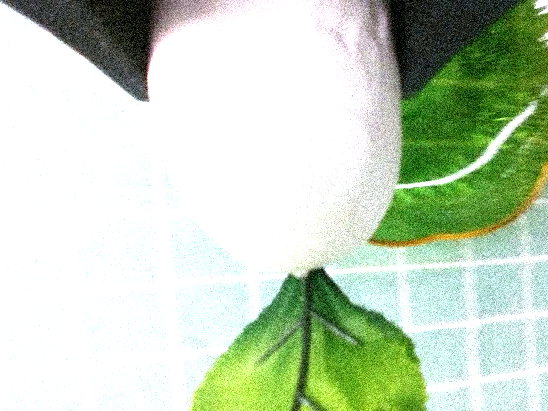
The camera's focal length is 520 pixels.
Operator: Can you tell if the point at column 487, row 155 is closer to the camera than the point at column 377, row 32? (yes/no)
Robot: No.
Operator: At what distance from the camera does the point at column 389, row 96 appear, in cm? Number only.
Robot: 9.3
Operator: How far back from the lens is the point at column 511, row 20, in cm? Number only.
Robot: 31.8
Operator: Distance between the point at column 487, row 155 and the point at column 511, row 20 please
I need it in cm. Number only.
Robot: 9.0
